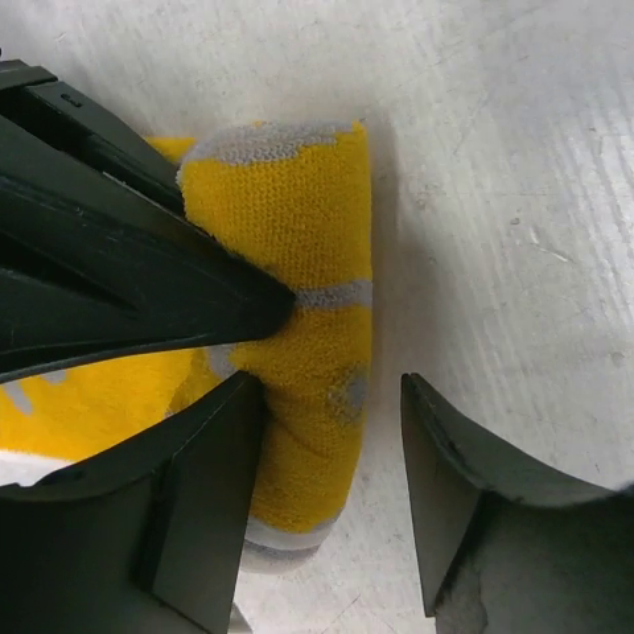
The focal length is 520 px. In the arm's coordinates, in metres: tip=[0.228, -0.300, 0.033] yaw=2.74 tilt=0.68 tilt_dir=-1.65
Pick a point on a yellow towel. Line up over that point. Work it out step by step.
Yellow towel: at (313, 252)
Spot straight below the gripper: (331, 382)
Error right in the image ~ 0.000 m
Error up in the image ~ 0.038 m
Image right, in the arm's axes = (cos(yaw), sin(yaw)) = (cos(2.74), sin(2.74)) = (-0.920, 0.391)
Image up, in the arm's axes = (-sin(yaw), cos(yaw)) = (-0.391, -0.920)
Move = error right * image right + error up * image up = 0.000 * (-0.920, 0.391) + 0.038 * (-0.391, -0.920) = (-0.015, -0.035) m
Goal = tip + move = (0.228, -0.300) + (-0.015, -0.035) = (0.213, -0.335) m
Length of the move = sqrt((-0.015)**2 + (-0.035)**2) = 0.038 m
Lined up to begin with (within 0.02 m)? 0.038 >= 0.02, so no
